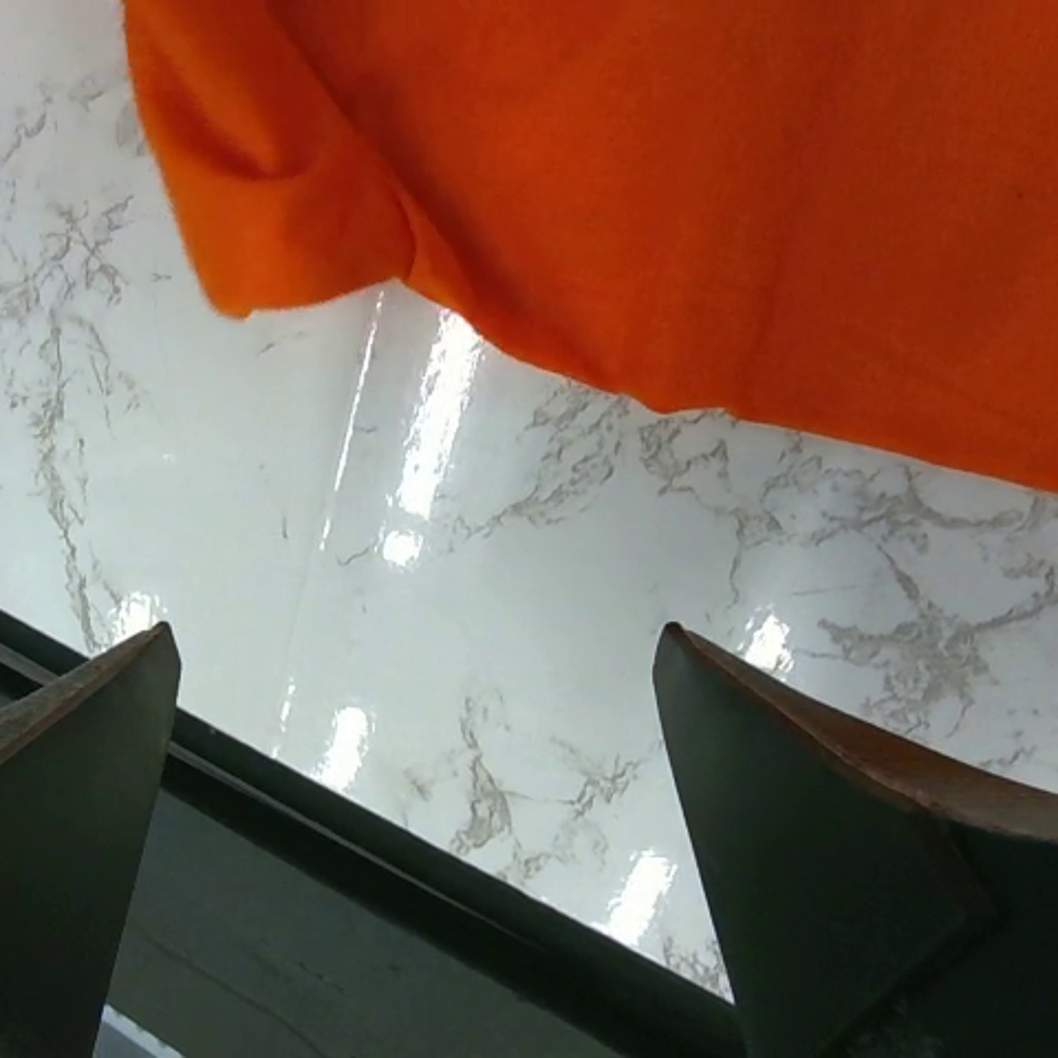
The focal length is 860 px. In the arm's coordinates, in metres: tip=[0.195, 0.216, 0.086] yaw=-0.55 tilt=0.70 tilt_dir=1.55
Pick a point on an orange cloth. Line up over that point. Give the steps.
Orange cloth: at (840, 219)
Going straight down, the gripper lands at: (534, 536)
Error right in the image ≈ 0.061 m
Error up in the image ≈ 0.074 m
Image right, in the arm's axes = (cos(yaw), sin(yaw)) = (cos(-0.55), sin(-0.55)) = (0.853, -0.523)
Image up, in the arm's axes = (-sin(yaw), cos(yaw)) = (0.523, 0.853)
Move = error right · image right + error up · image up = 0.061 · (0.853, -0.523) + 0.074 · (0.523, 0.853) = (0.091, 0.031) m
Target = tip + move = (0.195, 0.216) + (0.091, 0.031) = (0.286, 0.247) m
Length of the move = √(0.091² + 0.031²) = 0.096 m
Lined up already (within 0.02 m)? 0.096 ≥ 0.02, so no
